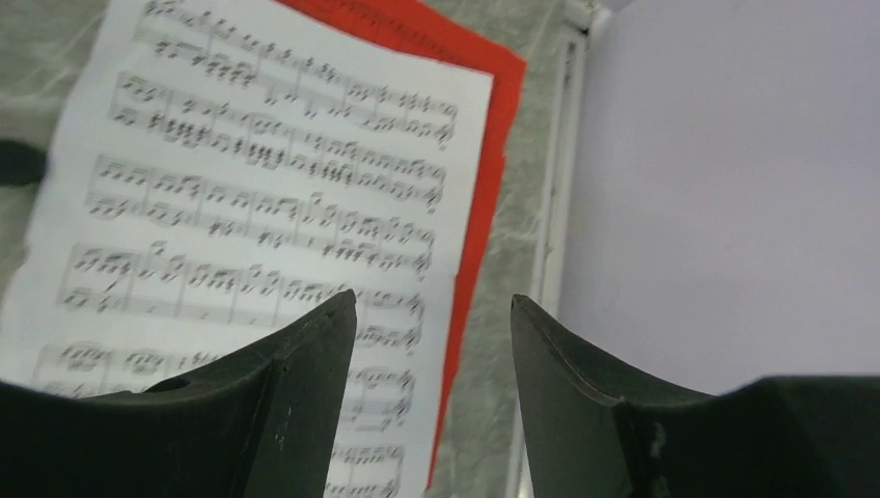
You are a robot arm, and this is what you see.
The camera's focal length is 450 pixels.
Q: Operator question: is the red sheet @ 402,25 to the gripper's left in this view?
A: Yes.
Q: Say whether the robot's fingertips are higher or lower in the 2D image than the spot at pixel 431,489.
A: Higher.
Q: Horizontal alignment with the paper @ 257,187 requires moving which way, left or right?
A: Left.
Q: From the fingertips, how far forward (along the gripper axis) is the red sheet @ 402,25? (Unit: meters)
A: Approximately 0.211 m.
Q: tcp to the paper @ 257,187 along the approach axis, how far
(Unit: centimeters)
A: Approximately 9.7 cm.
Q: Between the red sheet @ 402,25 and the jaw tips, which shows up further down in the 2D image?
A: The jaw tips.
